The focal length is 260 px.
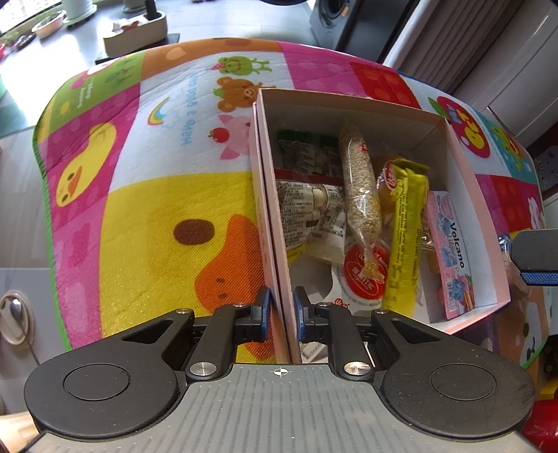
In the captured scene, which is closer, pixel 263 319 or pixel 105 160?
pixel 263 319

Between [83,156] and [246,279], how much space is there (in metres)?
0.216

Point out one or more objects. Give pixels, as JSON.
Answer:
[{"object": "pink box", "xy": [464, 181]}]

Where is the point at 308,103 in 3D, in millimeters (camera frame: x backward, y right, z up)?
(-183, 19, 102)

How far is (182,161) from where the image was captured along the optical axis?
209 millimetres

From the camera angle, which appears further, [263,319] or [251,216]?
[251,216]

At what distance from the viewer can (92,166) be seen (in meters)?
0.199

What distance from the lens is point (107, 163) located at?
201 mm

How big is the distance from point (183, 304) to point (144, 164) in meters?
0.128

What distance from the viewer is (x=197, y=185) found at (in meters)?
0.206

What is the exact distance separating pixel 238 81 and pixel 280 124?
103 millimetres

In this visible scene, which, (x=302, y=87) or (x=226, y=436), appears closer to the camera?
(x=226, y=436)

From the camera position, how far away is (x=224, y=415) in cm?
4.5

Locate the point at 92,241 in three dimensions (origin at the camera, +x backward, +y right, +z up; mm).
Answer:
(-174, -160, -6)

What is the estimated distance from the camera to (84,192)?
0.188 metres

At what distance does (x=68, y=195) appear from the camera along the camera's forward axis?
7.27 inches

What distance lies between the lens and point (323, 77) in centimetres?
27.7
